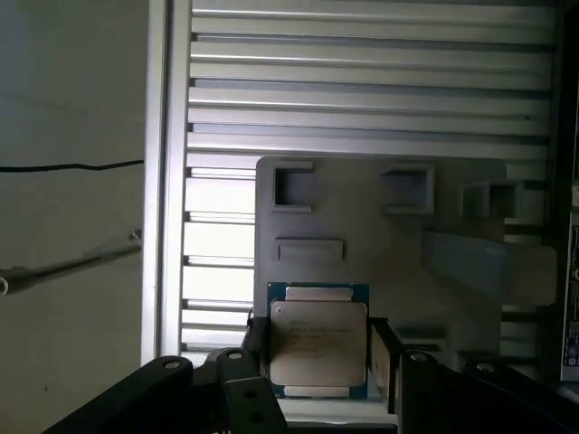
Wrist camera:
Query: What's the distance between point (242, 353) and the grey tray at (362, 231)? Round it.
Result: Approx. 21 centimeters
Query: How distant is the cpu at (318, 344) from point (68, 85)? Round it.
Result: Approx. 134 centimeters
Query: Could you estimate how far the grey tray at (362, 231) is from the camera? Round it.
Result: Approx. 31 centimeters
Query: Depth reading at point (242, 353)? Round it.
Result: Approx. 12 centimeters
